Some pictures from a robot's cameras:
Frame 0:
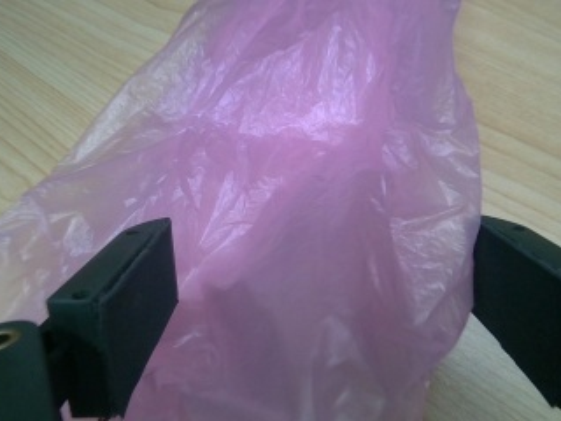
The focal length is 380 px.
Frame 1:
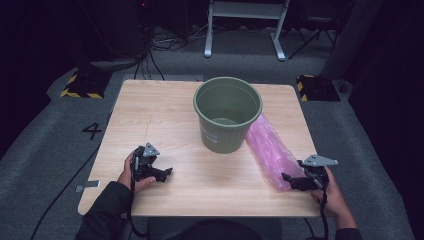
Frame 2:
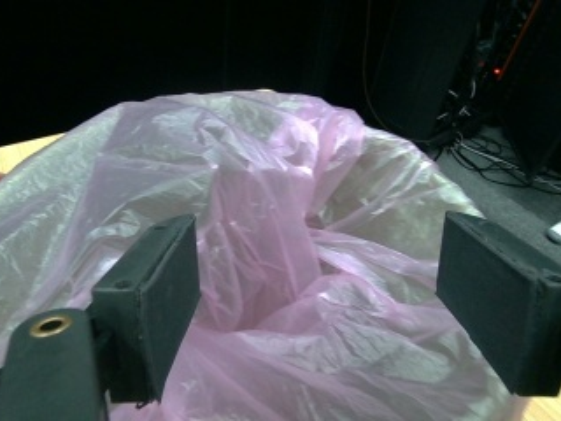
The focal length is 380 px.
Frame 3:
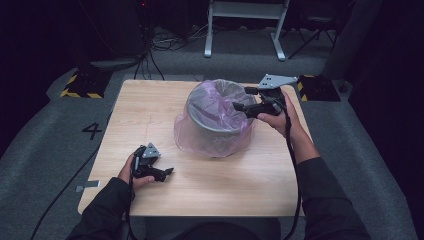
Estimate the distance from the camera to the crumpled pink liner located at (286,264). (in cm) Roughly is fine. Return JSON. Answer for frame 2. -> {"value_cm": 17}
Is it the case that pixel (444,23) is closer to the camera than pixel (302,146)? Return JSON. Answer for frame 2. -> {"value": false}
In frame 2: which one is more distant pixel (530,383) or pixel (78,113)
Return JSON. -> {"value": "pixel (78,113)"}
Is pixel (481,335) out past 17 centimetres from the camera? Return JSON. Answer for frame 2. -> {"value": false}
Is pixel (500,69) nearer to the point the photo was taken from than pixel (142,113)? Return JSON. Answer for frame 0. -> {"value": false}
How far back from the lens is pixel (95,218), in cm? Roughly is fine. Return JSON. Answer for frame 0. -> {"value_cm": 11}
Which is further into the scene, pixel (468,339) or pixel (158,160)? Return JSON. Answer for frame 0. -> {"value": "pixel (158,160)"}
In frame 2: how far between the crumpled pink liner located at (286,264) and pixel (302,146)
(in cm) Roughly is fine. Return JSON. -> {"value_cm": 6}
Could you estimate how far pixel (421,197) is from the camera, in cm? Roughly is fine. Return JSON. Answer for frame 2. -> {"value_cm": 19}
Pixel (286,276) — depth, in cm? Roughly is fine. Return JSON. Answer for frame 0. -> {"value_cm": 10}
